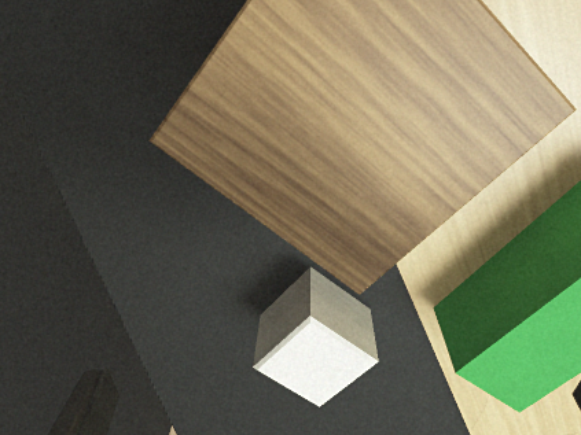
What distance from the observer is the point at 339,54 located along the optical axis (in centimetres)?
9.0

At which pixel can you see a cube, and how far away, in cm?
[360,99], 9.4 cm

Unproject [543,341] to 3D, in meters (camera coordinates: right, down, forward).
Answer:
(0.082, 0.040, 0.152)

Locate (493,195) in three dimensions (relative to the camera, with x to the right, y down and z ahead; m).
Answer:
(0.071, -0.007, 0.168)

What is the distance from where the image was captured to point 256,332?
0.20 m

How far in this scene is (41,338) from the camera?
65.5 centimetres

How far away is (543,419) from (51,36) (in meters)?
0.26

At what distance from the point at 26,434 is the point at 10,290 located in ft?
0.61

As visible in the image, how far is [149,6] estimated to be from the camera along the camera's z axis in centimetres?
14.6

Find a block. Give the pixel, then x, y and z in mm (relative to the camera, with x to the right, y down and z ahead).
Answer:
(315, 338), at (9, 42, 162)

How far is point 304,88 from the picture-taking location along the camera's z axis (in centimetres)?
9.3

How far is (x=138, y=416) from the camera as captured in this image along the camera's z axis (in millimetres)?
875

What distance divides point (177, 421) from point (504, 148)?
0.21 meters

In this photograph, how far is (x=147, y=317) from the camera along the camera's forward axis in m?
0.20

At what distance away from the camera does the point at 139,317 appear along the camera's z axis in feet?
0.67
